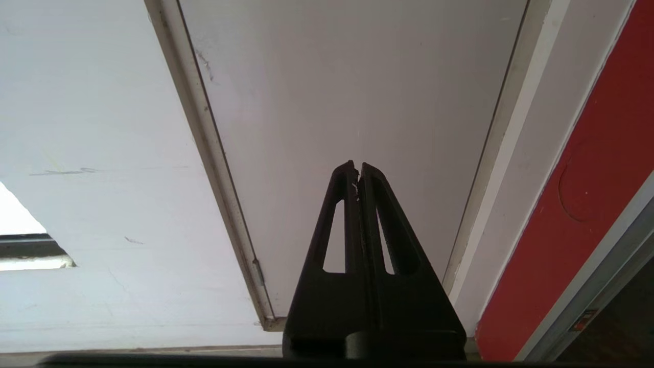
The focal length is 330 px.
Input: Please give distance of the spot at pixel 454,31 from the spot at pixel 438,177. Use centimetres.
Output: They're about 26.4 cm apart.
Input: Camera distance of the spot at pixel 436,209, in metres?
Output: Maybe 0.691 m.
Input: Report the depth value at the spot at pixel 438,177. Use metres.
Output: Approximately 0.639 m.
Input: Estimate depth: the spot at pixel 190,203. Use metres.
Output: The depth is 0.689 m.
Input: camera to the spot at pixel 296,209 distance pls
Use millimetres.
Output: Its depth is about 717 mm.
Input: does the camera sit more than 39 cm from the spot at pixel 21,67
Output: Yes
